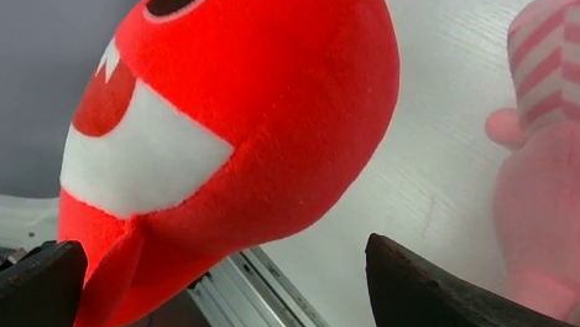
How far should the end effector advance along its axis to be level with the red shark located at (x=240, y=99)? 1.7 centimetres
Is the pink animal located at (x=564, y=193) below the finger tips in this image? No
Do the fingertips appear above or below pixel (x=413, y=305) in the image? Above
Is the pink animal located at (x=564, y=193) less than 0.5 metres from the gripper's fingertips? Yes
